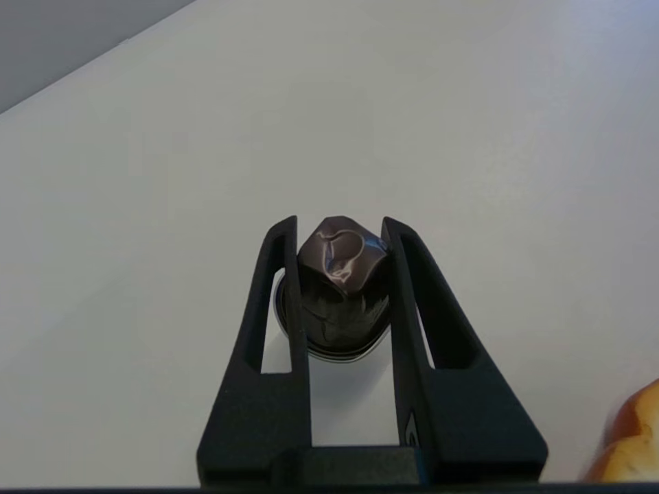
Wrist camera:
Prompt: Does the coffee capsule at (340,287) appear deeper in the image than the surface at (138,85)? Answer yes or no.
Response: No

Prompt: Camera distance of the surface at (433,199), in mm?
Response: Roughly 195 mm

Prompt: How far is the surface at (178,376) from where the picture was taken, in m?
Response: Roughly 0.148 m

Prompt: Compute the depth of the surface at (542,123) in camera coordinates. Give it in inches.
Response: Roughly 8.9 in

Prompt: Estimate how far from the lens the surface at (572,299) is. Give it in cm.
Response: Roughly 16.4 cm

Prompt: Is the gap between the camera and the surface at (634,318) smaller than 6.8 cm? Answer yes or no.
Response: No

